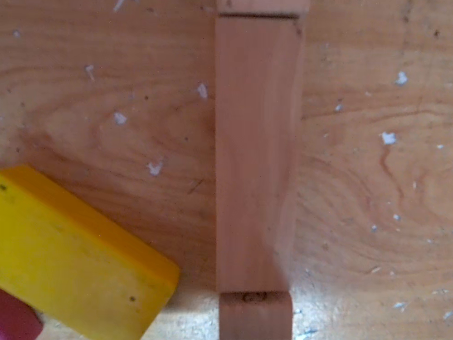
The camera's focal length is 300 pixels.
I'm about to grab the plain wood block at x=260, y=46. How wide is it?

2.4 centimetres

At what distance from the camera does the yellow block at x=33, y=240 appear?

8.8 centimetres

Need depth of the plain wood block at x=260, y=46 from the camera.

8.3 centimetres

